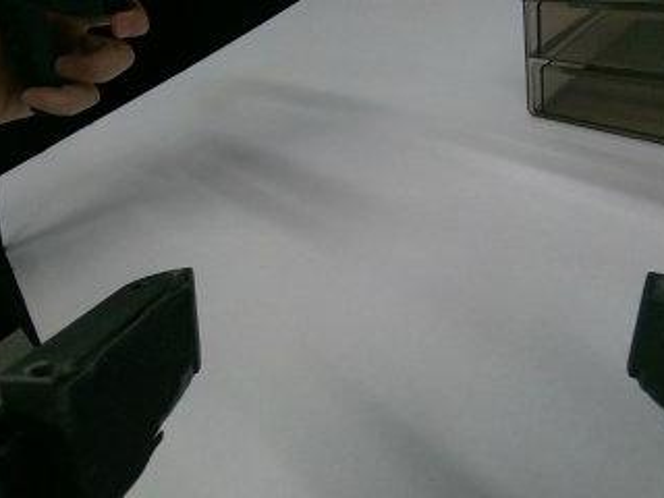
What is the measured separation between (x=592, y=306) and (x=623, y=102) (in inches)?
4.64

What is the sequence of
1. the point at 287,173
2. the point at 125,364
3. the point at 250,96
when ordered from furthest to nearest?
the point at 250,96, the point at 287,173, the point at 125,364

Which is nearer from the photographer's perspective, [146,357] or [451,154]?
[146,357]

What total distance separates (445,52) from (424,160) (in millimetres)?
147

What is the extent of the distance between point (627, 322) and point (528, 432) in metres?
0.058

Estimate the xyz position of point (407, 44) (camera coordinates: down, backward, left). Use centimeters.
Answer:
(-18.5, -40.3, -6.9)

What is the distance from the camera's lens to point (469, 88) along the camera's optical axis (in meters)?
0.316

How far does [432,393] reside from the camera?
0.172 meters

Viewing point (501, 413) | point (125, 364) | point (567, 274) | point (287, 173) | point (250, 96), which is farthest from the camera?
point (250, 96)

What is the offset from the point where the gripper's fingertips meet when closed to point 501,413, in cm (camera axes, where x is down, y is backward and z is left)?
(5.2, -4.5, -4.3)

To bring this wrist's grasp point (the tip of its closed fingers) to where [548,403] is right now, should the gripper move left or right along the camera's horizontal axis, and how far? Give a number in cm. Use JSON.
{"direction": "right", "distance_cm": 5.9}

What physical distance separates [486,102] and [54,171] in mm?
434

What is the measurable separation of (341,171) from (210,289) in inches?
4.43

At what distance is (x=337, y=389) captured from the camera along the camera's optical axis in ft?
0.619

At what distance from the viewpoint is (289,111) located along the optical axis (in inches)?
15.44

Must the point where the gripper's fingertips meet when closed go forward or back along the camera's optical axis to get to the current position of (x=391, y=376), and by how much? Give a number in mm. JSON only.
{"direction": "forward", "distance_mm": 72}

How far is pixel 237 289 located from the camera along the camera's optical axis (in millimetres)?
255

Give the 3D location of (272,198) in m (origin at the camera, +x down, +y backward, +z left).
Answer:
(-0.034, -0.307, 0.039)

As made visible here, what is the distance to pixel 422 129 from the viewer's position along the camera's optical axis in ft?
0.984

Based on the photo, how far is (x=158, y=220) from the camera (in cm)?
33.9

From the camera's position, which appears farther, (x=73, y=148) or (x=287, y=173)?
(x=73, y=148)

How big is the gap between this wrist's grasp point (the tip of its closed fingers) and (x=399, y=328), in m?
0.092

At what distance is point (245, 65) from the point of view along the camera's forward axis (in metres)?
0.516

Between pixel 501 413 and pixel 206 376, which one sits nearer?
pixel 501 413

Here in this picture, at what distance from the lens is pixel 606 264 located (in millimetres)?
180

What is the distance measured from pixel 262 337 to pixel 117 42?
0.686 ft

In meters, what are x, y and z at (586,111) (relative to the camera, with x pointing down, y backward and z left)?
(-0.076, -0.238, -0.141)
